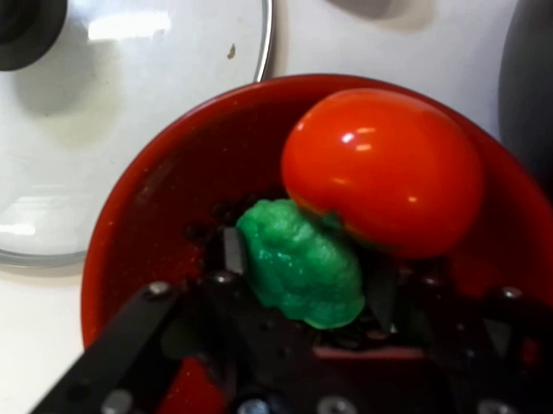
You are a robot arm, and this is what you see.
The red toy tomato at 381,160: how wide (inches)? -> 2.3 inches.
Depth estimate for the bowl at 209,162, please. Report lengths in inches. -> 6.7 inches.
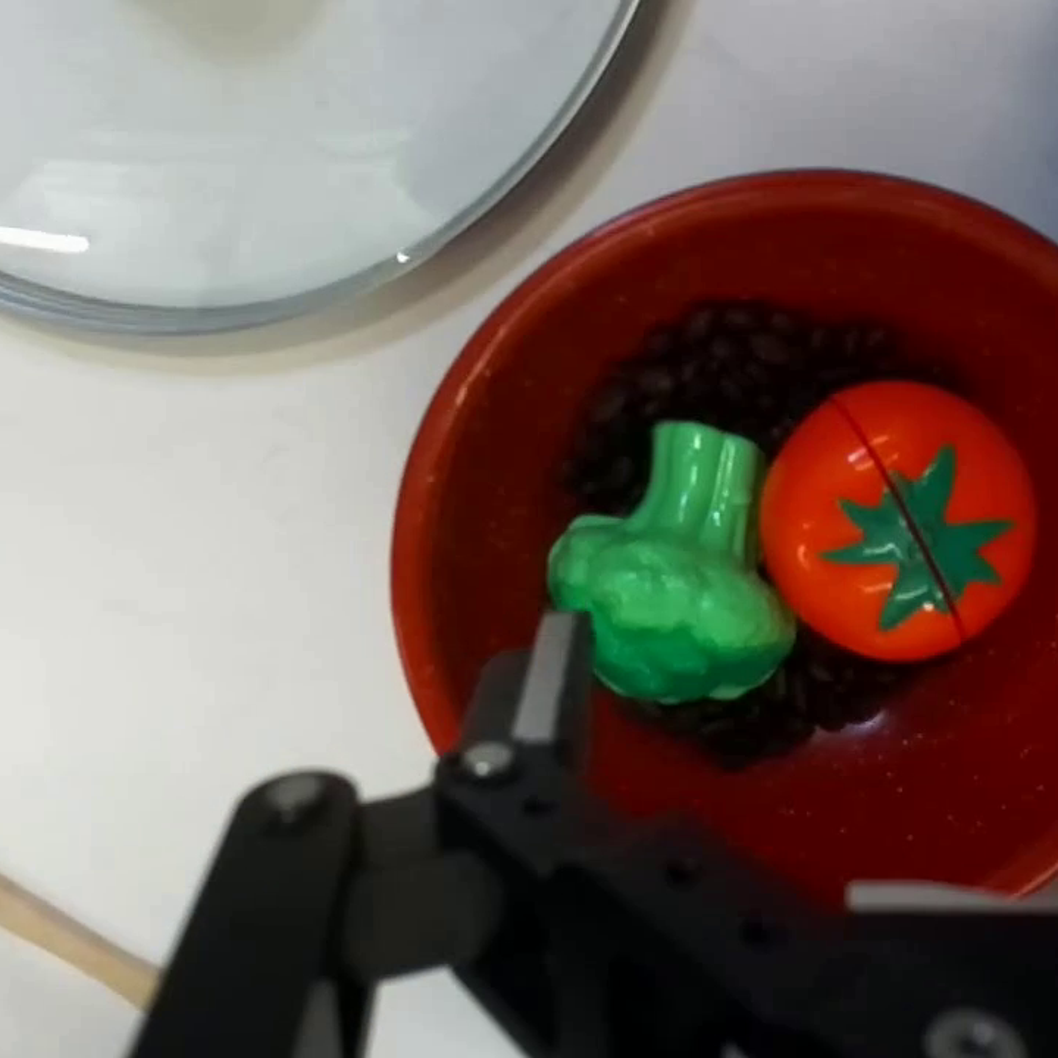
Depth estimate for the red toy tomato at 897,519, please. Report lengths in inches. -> 8.1 inches.
